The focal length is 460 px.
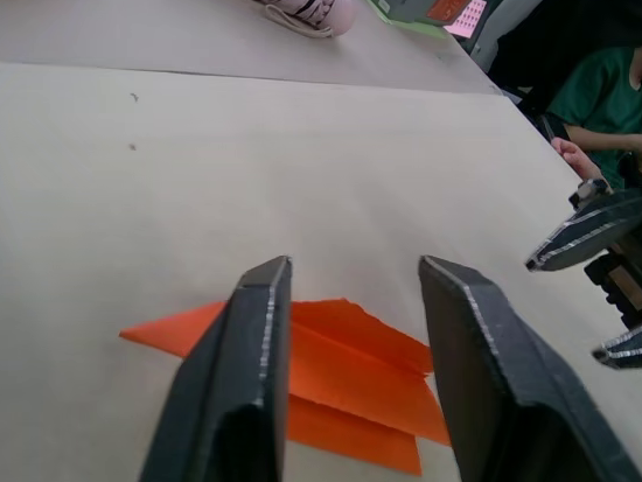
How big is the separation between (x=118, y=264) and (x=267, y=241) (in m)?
0.079

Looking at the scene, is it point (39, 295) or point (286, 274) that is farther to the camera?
point (39, 295)

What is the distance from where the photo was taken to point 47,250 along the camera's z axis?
0.181 meters

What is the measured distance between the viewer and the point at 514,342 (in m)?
0.067

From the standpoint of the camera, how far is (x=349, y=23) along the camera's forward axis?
465mm

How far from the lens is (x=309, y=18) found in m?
0.440

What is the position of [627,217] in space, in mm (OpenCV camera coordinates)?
(125, -10, 187)

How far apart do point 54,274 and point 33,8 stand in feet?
0.621

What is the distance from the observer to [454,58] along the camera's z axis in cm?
66.2

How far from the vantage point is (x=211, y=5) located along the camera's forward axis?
384 millimetres

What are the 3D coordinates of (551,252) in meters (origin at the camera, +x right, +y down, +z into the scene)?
(0.092, 0.004, 0.184)

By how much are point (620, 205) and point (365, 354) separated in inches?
5.08

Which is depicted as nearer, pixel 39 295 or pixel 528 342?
pixel 528 342

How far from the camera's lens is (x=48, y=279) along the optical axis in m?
0.174

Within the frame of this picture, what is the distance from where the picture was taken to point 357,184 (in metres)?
0.326

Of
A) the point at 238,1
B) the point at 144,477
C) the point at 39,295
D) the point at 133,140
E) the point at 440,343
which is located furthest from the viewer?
the point at 238,1

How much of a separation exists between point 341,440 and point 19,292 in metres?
0.139

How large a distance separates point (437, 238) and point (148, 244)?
8.11 inches

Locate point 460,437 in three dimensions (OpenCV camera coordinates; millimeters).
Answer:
(23, 32, 75)

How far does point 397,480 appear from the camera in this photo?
198 millimetres

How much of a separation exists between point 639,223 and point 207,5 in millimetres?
352

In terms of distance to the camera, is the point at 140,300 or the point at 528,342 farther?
the point at 140,300

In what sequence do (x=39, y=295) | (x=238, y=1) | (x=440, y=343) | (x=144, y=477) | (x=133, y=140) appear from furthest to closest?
(x=238, y=1)
(x=133, y=140)
(x=39, y=295)
(x=440, y=343)
(x=144, y=477)
